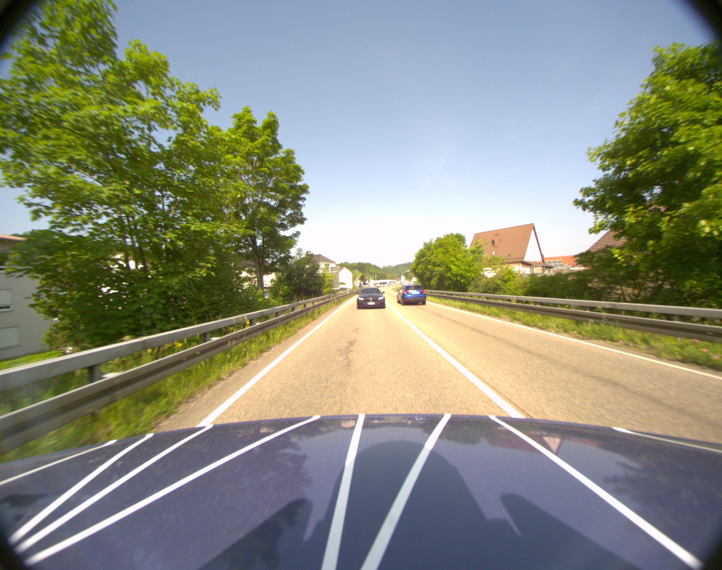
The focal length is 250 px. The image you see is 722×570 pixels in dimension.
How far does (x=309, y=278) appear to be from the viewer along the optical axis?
19876 mm

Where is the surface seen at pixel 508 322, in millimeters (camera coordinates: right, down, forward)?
(5747, 1377, 9997)

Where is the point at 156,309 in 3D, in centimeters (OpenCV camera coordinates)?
(-455, 49, 561)

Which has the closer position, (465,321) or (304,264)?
(465,321)

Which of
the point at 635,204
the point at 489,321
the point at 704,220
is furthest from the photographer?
the point at 489,321

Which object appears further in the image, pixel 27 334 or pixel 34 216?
pixel 27 334

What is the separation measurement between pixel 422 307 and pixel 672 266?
479 inches

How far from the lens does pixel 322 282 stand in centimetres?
2042

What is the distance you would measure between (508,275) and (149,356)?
16014 mm

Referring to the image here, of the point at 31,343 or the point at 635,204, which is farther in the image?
the point at 31,343

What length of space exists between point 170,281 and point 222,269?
2600 millimetres

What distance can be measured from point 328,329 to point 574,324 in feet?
27.1

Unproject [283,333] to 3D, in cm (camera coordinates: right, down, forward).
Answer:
(-256, 148, 826)

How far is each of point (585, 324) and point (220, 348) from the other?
8981mm

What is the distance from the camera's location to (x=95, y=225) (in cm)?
565

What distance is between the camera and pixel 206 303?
7.39m

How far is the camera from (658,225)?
6.53 meters

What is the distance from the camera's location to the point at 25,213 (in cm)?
445

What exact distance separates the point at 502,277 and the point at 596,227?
7736 mm

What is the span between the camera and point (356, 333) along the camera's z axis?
8927mm

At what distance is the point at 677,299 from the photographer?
25.6 feet

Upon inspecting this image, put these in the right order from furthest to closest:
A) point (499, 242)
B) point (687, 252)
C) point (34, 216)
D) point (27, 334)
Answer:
1. point (499, 242)
2. point (27, 334)
3. point (687, 252)
4. point (34, 216)

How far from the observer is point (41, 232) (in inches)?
188
